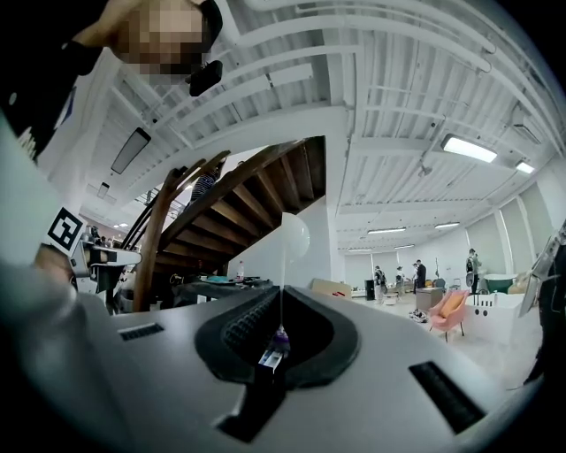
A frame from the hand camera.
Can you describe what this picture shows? A fisheye view from a gripper shows a bright white open room with a wooden staircase, a person leaning in at the top left, and several people in the background.
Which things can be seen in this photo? A gripper, a wooden staircase, a pink chair, ceiling lights, a cardboard box, a black-and-white square marker and several people.
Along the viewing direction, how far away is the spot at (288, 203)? About 2.06 m.
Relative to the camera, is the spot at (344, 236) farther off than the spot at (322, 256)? Yes.
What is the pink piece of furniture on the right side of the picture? A chair
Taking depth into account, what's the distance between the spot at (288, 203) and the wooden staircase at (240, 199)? About 0.90 m.
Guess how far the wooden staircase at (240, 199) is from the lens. About 1.35 m.
